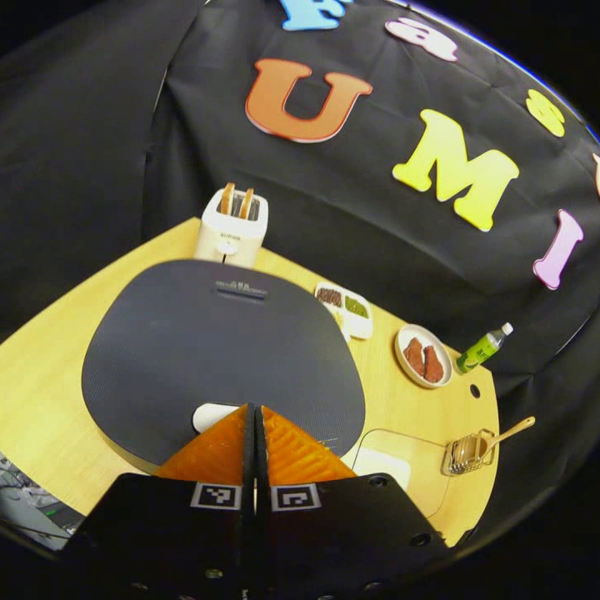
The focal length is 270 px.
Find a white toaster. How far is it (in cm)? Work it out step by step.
Location: (228, 234)
Opposite edges: (200, 221), (264, 233)
Apparent span = √((264 - 200)² + (233 - 221)²) = 65 px
Real span ≈ 11.1 cm
Depth = focal length · real span / apparent span = 270 · 11.1 / 65 = 46.1 cm
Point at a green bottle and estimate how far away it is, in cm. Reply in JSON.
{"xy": [487, 344], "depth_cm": 48.6}
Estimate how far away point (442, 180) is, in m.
0.508
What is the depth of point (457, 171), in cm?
47.2
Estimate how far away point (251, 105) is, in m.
0.518
